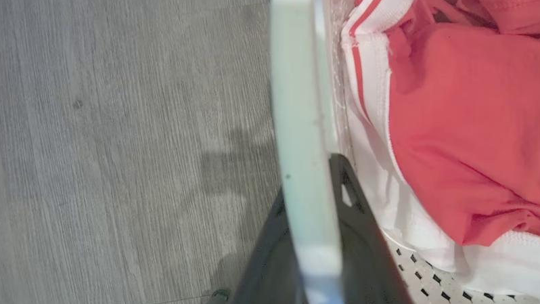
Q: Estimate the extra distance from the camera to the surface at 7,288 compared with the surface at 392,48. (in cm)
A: Approximately 27.4cm.
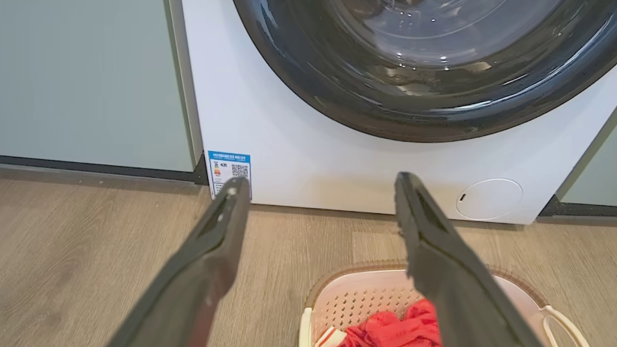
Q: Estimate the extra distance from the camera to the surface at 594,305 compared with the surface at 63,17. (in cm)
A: Approximately 15.1cm.
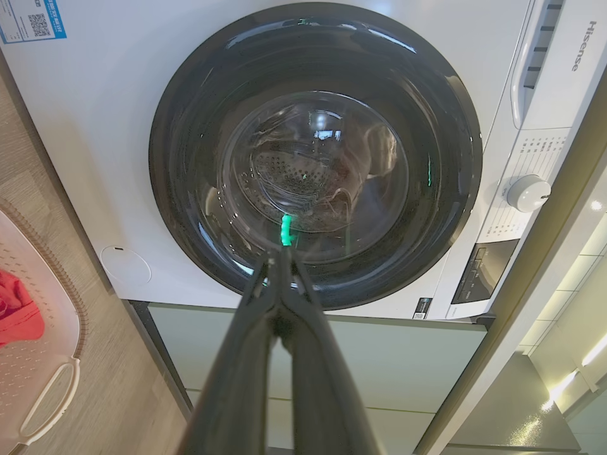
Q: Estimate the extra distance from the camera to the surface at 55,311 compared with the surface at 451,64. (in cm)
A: Approximately 6.3cm.
